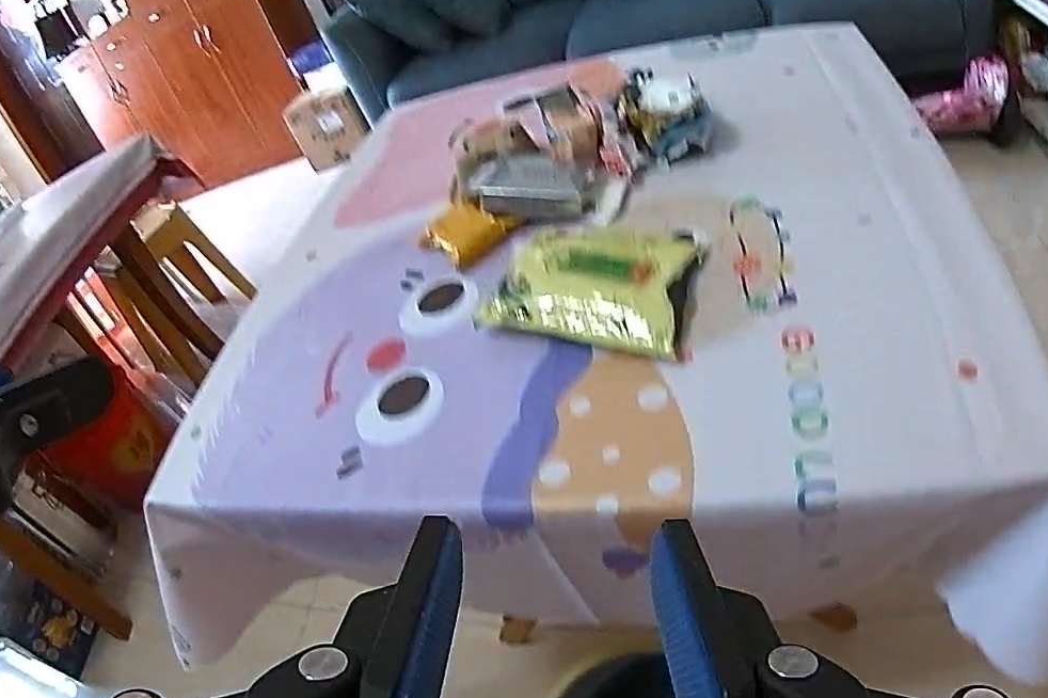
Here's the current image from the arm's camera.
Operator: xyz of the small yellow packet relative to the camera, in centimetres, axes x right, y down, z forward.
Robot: (-7.8, -13.9, 60.8)
